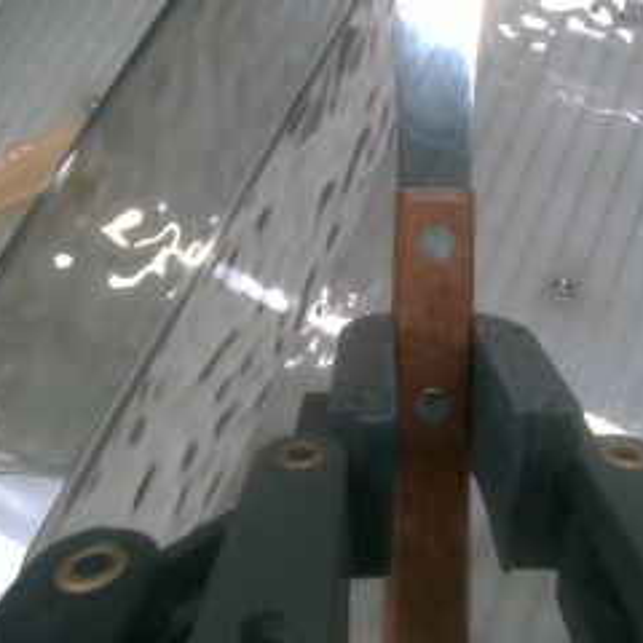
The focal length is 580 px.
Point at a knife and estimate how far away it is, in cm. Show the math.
Position in the image: (432, 333)
Edge pixels: (397, 342), (472, 344)
Size in pixels = sqrt((472 - 397)^2 + (344 - 342)^2) = 75 px
Actual size ≈ 1.1 cm
Depth = focal length * actual size / size in pixels = 580 * 1.1 / 75 = 8.5 cm
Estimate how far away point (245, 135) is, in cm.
20.2
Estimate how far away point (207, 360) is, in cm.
14.1
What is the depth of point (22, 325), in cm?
14.0
